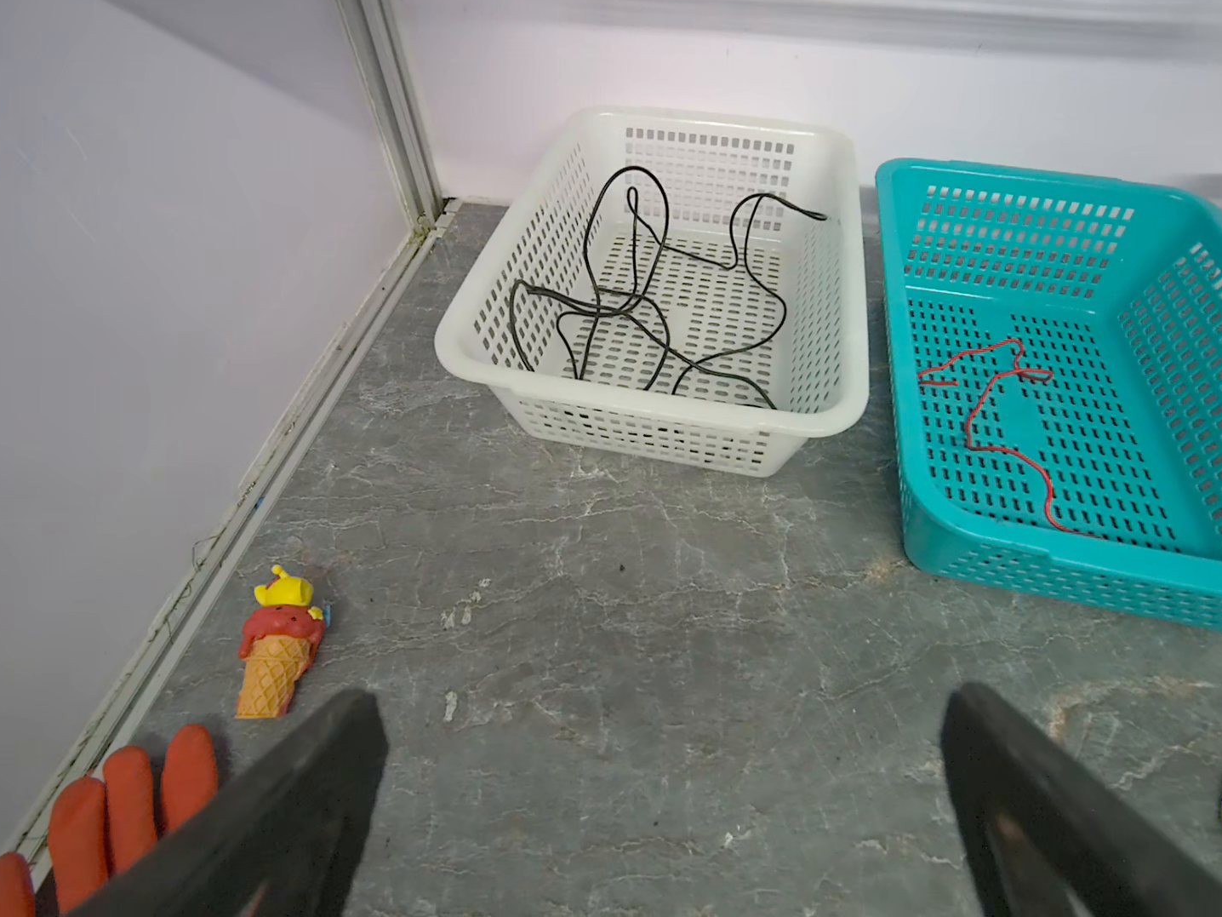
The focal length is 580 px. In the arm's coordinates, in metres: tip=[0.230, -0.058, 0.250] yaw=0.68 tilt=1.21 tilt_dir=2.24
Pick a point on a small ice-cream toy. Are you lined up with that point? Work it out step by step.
Small ice-cream toy: pixel (286, 627)
Spot straight below the gripper: (632, 886)
Error right in the picture ≈ -0.190 m
Error up in the picture ≈ 0.104 m
Picture right, in the arm's axes = (cos(yaw), sin(yaw)) = (cos(0.68), sin(0.68)) = (0.778, 0.629)
Picture up, in the arm's axes = (-sin(yaw), cos(yaw)) = (-0.629, 0.778)
Move = error right * picture right + error up * picture up = -0.190 * (0.778, 0.629) + 0.104 * (-0.629, 0.778) = (-0.213, -0.039) m
New position = tip + move = (0.230, -0.058) + (-0.213, -0.039) = (0.017, -0.097) m
Length of the move = sqrt((-0.213)^2 + (-0.039)^2) = 0.217 m
Lined up (within 0.02 m)? 0.217 >= 0.02, so no
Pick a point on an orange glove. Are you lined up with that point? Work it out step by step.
Orange glove: pixel (105, 819)
Spot straight below the gripper: (632, 886)
Error right in the picture ≈ -0.254 m
Error up in the picture ≈ 0.025 m
Picture right, in the arm's axes = (cos(yaw), sin(yaw)) = (cos(0.68), sin(0.68)) = (0.778, 0.629)
Picture up, in the arm's axes = (-sin(yaw), cos(yaw)) = (-0.629, 0.778)
Move = error right * picture right + error up * picture up = -0.254 * (0.778, 0.629) + 0.025 * (-0.629, 0.778) = (-0.213, -0.140) m
New position = tip + move = (0.230, -0.058) + (-0.213, -0.140) = (0.017, -0.198) m
Length of the move = sqrt((-0.213)^2 + (-0.140)^2) = 0.255 m
Lined up (within 0.02 m)? 0.255 >= 0.02, so no
